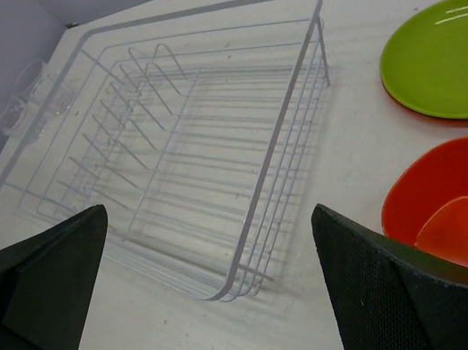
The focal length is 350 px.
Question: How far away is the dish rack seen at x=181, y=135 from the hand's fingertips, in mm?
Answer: 358 millimetres

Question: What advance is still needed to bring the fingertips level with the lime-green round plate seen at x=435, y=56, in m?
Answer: 0.222 metres

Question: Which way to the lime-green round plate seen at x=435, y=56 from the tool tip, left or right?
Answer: Right

